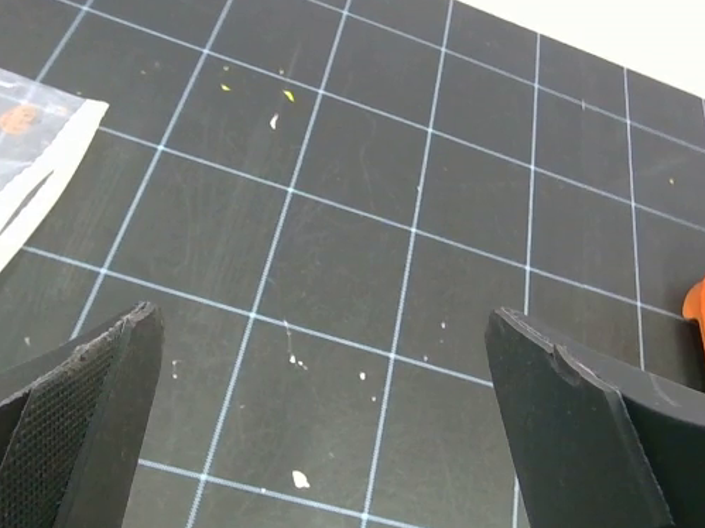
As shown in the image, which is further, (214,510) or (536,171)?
(536,171)

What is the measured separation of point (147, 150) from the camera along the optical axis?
1.345 feet

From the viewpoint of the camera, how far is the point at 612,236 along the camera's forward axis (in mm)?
510

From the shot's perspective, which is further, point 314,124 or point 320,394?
point 314,124

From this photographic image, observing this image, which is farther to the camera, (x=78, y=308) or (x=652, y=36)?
(x=652, y=36)

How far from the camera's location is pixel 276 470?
0.34m

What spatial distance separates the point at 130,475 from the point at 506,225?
411mm

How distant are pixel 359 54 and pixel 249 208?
7.95 inches

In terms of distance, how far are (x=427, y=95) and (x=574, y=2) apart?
0.22m

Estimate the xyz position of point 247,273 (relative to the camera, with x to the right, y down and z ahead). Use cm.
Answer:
(-7.4, 0.6, 39.3)

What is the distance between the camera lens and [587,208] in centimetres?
51.5

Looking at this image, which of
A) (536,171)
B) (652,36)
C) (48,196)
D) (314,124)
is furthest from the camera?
(652,36)

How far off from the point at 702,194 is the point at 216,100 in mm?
490

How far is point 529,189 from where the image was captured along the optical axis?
0.51 meters

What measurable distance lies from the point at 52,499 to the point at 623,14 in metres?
0.69

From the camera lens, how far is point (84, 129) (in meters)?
0.40

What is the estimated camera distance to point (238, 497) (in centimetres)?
33.2

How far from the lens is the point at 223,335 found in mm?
370

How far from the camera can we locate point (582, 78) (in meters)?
0.59

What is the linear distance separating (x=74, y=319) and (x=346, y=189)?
0.22 meters

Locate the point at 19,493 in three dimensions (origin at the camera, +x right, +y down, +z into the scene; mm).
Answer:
(-47, 33, 77)

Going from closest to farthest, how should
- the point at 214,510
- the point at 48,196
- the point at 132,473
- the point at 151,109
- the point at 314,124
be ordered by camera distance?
the point at 132,473
the point at 214,510
the point at 48,196
the point at 151,109
the point at 314,124

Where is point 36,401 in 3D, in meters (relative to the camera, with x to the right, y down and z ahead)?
(-0.049, 0.021, 0.084)
